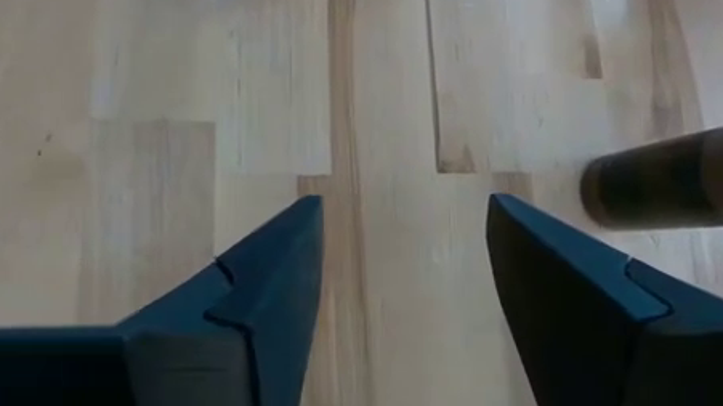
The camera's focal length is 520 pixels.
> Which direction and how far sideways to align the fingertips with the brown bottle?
Best guess: 9.7 cm to the right.
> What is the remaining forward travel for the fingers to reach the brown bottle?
About 6.6 cm along the axis.
